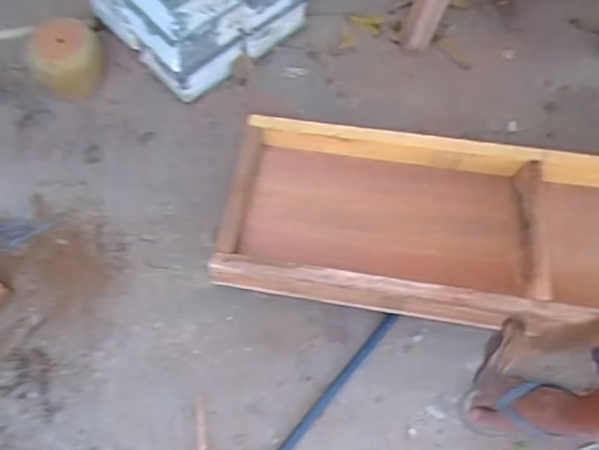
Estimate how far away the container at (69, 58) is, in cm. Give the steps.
Edges: (67, 17), (67, 100)
True size ≈ 19.0 cm
Apparent size = 100 − 17 = 83 px
Focal length ≈ 600 px
Depth = focal length × true size ÷ apparent size = 600 × 19.0 ÷ 83 = 137.3 cm
